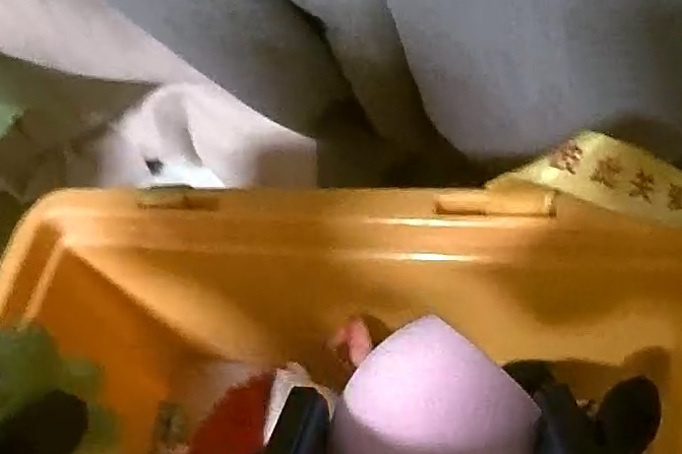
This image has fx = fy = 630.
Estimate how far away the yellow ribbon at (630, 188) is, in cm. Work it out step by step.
True span ≈ 1.9 cm
Edges: (625, 215), (638, 148)
Span in pixels = √((638 − 625)² + (215 − 148)²) = 68 px
Distance = focal length × true span ÷ span in pixels = 630 × 1.9 ÷ 68 = 17.6 cm
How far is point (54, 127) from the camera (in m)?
0.405
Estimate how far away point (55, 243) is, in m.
0.238
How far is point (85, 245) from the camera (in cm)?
23.9
